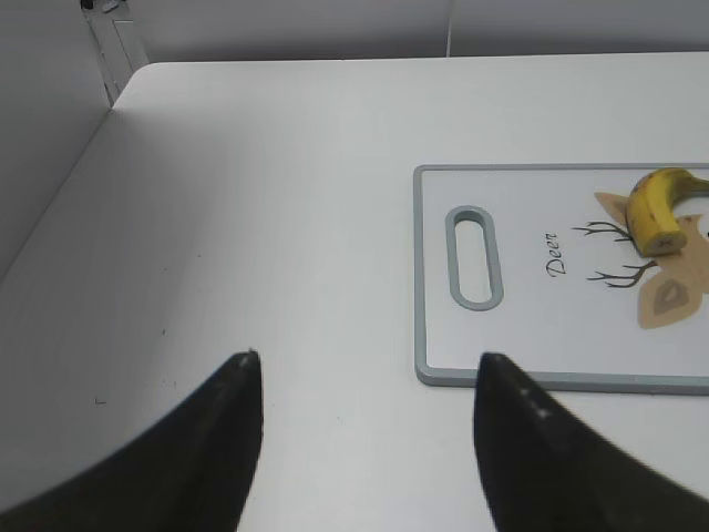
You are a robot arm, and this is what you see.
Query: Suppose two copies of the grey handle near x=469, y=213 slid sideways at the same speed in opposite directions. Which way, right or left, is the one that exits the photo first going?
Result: right
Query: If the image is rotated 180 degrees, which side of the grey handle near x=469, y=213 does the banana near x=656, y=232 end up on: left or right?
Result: left
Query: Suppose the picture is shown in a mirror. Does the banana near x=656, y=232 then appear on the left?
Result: yes
